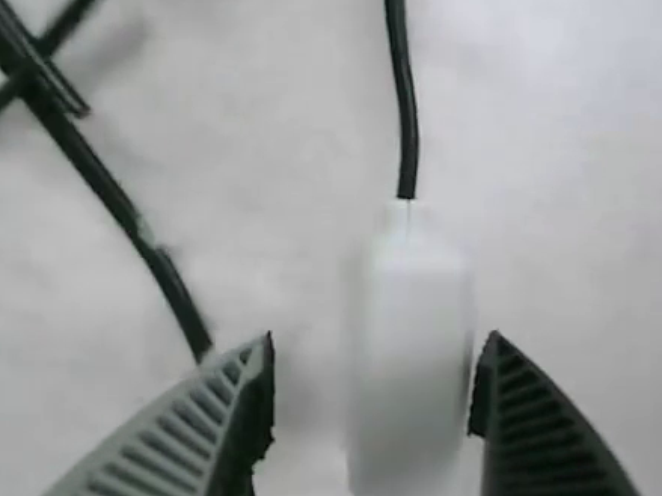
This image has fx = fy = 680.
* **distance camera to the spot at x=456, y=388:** 14.7 cm
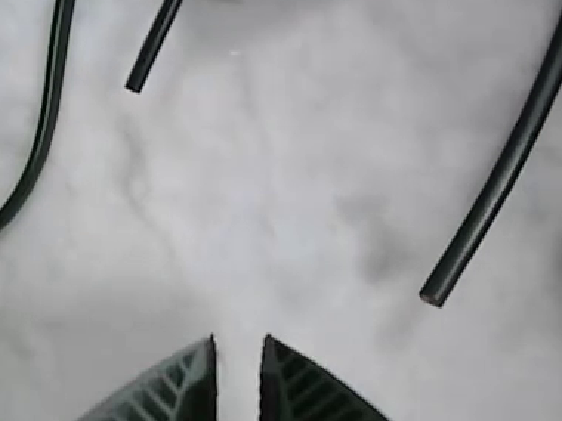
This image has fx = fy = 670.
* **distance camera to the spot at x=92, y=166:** 14.7 cm
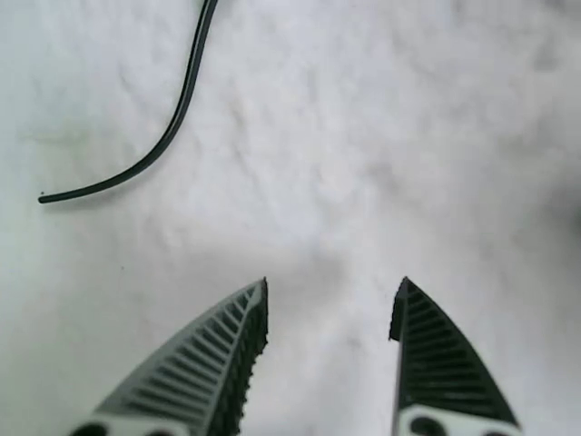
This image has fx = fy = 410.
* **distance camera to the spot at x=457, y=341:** 10.0 cm
